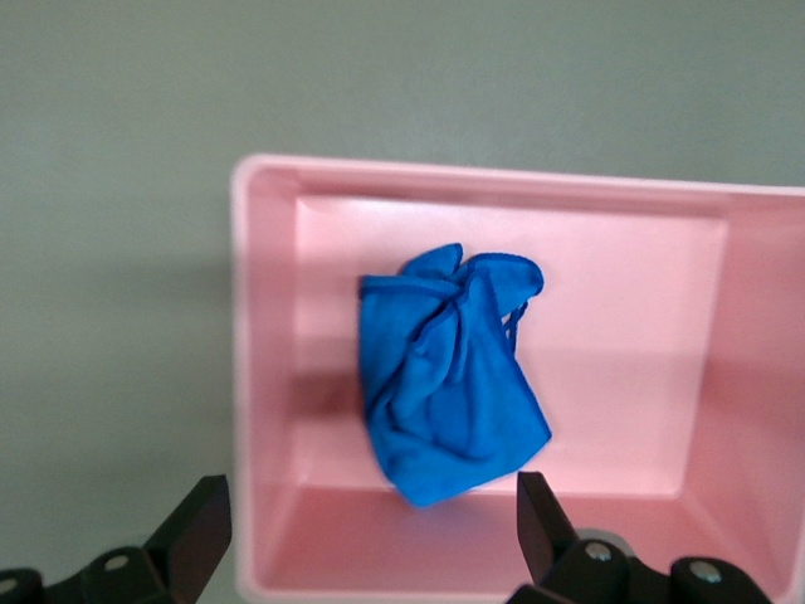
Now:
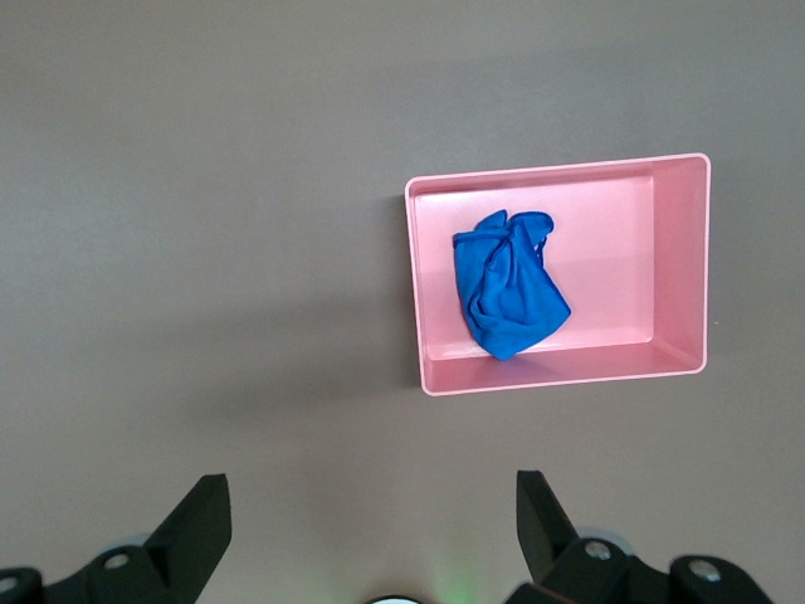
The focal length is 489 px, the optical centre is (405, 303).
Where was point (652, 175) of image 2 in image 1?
[725, 219]
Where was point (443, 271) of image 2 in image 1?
[336, 335]
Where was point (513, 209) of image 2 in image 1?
[475, 245]
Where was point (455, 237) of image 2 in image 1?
[364, 281]
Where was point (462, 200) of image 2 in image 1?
[385, 215]
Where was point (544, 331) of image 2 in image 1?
[500, 469]
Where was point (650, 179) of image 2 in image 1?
[722, 225]
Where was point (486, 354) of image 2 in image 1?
[393, 490]
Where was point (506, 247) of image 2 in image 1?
[450, 316]
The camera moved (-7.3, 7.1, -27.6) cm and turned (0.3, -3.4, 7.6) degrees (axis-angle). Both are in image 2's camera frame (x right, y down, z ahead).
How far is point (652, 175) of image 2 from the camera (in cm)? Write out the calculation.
Same point in image 1: (725, 219)
Lens distortion: small
Without the rotation = (725, 219) rotated by (-0.3, 3.4, -7.6) degrees = (753, 173)
Parallax in x = 753 - 652 = 101 px
Pixels from centre = 753 - 405 = 348 px
Depth = (focal length * move right - pixels from centre * move ahead) / parallax = (489 * (-7.3) - 348 * (-27.6)) / 101 = (-3569.7 - (-9604.8)) / 101 = 6035.1 / 101 = 59.8 cm
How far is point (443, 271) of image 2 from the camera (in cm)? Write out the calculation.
Same point in image 1: (336, 335)
Lens distortion: small
Without the rotation = (336, 335) rotated by (-0.3, 3.4, -7.6) degrees = (370, 344)
Parallax in x = 370 - 443 = -73 px
Pixels from centre = 370 - 405 = -35 px
Depth = (focal length * move right - pixels from centre * move ahead) / parallax = (489 * (-7.3) - (-35) * (-27.6)) / (-73) = (-3569.7 - 966) / (-73) = -4535.7 / (-73) = 62.1 cm
